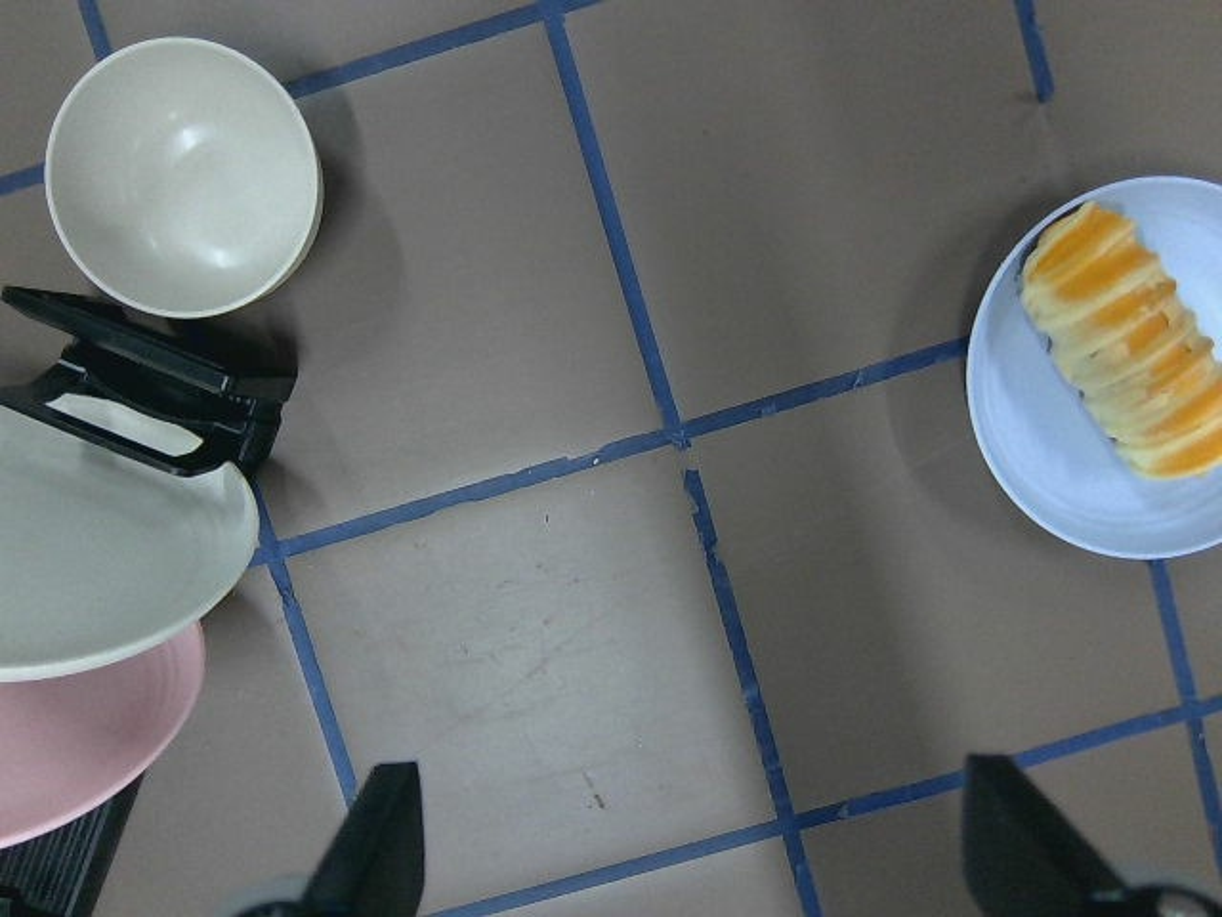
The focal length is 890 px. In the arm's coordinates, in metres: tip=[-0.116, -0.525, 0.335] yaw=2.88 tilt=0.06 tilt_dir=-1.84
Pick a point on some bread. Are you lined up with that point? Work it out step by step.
Bread: at (1131, 348)
Where the gripper would land: (643, 533)
Offset right in the image: about 0.247 m
Offset up in the image: about 0.096 m
Image right, in the arm's axes = (cos(yaw), sin(yaw)) = (cos(2.88), sin(2.88)) = (-0.966, 0.259)
Image up, in the arm's axes = (-sin(yaw), cos(yaw)) = (-0.259, -0.966)
Move = offset right * image right + offset up * image up = 0.247 * (-0.966, 0.259) + 0.096 * (-0.259, -0.966) = (-0.263, -0.029) m
Target = tip + move = (-0.116, -0.525) + (-0.263, -0.029) = (-0.379, -0.554) m
Length of the move = sqrt((-0.263)^2 + (-0.029)^2) = 0.265 m
Lined up (within 0.02 m)? 0.265 >= 0.02, so no
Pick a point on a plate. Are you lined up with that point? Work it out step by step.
Plate: at (1045, 449)
Where the gripper would land: (643, 533)
Offset right in the image: about 0.225 m
Offset up in the image: about 0.044 m
Image right, in the arm's axes = (cos(yaw), sin(yaw)) = (cos(2.88), sin(2.88)) = (-0.966, 0.259)
Image up, in the arm's axes = (-sin(yaw), cos(yaw)) = (-0.259, -0.966)
Move = offset right * image right + offset up * image up = 0.225 * (-0.966, 0.259) + 0.044 * (-0.259, -0.966) = (-0.229, 0.016) m
Target = tip + move = (-0.116, -0.525) + (-0.229, 0.016) = (-0.345, -0.509) m
Length of the move = sqrt((-0.229)^2 + 0.016^2) = 0.230 m
Lined up (within 0.02 m)? 0.230 >= 0.02, so no
